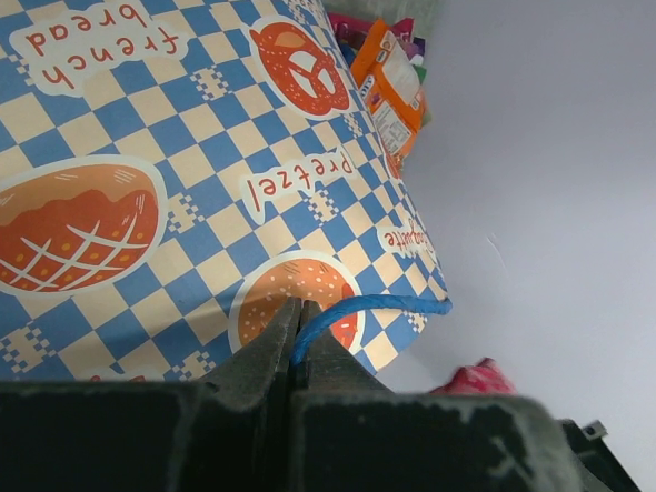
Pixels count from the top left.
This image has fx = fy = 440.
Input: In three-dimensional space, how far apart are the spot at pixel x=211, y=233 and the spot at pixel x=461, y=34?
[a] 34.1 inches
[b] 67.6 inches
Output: a
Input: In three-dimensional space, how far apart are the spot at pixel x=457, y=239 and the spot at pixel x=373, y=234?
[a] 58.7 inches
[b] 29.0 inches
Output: b
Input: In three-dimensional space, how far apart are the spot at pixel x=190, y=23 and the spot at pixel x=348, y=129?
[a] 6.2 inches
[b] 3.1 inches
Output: b
